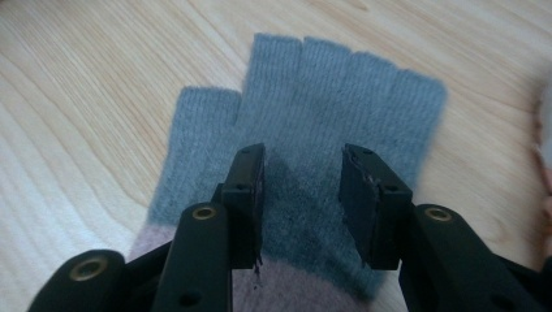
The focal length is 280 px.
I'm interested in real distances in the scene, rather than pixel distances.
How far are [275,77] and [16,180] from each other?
120 mm

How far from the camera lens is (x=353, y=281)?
87 millimetres

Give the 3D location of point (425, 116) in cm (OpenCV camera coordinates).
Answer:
(5.6, -1.5, 10.5)

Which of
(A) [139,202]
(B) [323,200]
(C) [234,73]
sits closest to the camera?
(B) [323,200]

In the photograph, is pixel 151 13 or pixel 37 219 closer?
pixel 37 219

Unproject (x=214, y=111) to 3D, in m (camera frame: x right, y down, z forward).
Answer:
(-0.024, -0.018, 0.112)

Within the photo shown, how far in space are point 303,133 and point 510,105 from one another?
4.18 inches

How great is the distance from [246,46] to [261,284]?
11.7 centimetres

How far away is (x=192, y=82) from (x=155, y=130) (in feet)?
0.100

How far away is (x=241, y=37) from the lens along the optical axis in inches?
5.99

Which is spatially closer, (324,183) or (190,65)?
(324,183)

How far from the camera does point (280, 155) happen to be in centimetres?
10.1

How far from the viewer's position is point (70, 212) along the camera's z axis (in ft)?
0.378

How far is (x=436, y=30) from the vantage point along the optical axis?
6.00 inches

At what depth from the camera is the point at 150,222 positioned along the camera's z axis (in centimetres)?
10.5

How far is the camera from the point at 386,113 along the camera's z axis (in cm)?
10.5

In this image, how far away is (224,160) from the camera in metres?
0.102

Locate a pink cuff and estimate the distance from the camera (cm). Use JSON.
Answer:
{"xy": [289, 291], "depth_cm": 8.2}
